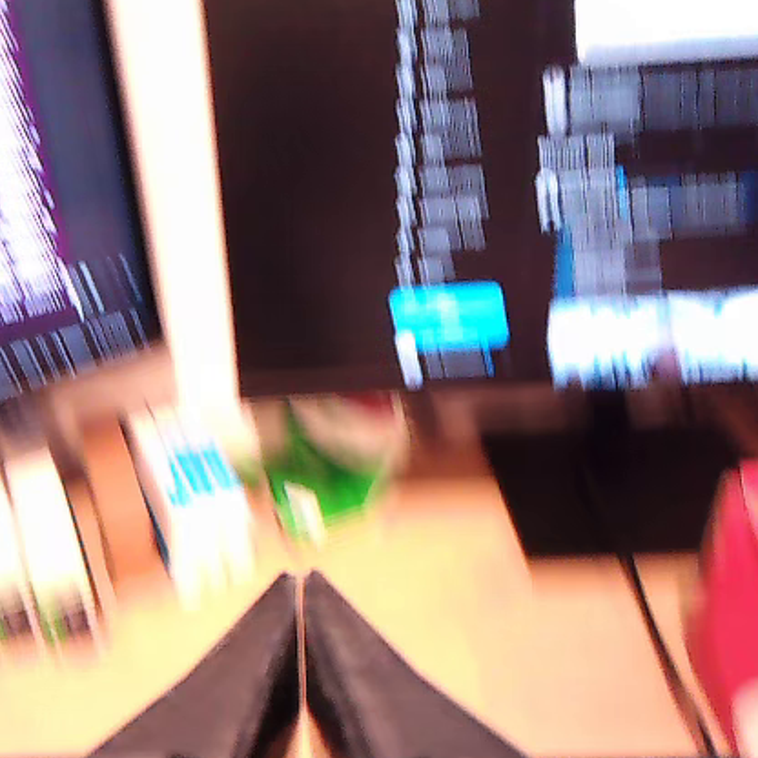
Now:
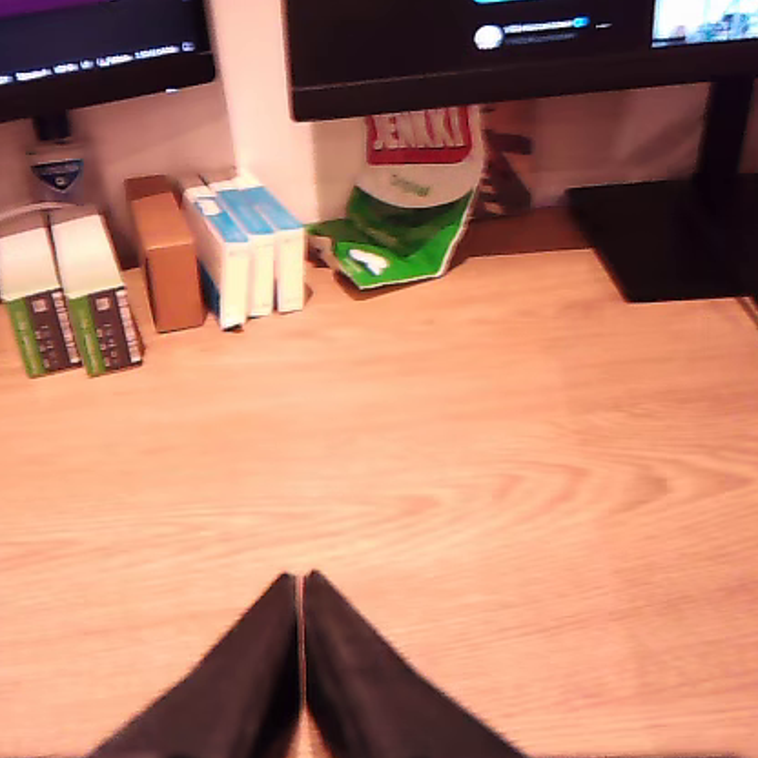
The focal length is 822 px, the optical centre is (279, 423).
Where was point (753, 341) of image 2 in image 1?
[636, 632]
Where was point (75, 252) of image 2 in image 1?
[36, 522]
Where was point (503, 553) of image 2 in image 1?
out of view
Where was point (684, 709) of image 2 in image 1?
out of view
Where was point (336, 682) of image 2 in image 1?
on the gripper
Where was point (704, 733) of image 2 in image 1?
out of view
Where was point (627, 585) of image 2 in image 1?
out of view
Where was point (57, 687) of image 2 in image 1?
out of view
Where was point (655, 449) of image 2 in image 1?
out of view
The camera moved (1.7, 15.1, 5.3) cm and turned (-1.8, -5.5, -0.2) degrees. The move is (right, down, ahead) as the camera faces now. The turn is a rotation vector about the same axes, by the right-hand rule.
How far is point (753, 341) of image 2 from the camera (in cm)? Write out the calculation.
In image 1: (636, 632)
Lens distortion: small
Without the rotation = (636, 632) rotated by (1.8, 5.5, 0.2) degrees = (730, 615)
Disparity in y = 615 - 341 = 274 px
Pixels from centre = 615 - 423 = 192 px
Depth = (focal length * move down - pixels from centre * move ahead) / disparity = (822 * 15.1 - 192 * 5.3) / 274 = (12412.2 - 1017.6) / 274 = 11394.6 / 274 = 41.6 cm
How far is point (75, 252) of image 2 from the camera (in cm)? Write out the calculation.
In image 1: (36, 522)
Lens distortion: small
Without the rotation = (36, 522) rotated by (1.8, 5.5, 0.2) degrees = (120, 493)
Disparity in y = 493 - 252 = 241 px
Pixels from centre = 493 - 423 = 70 px
Depth = (focal length * move down - pixels from centre * move ahead) / disparity = (822 * 15.1 - 70 * 5.3) / 241 = (12412.2 - 371) / 241 = 12041.2 / 241 = 50.0 cm
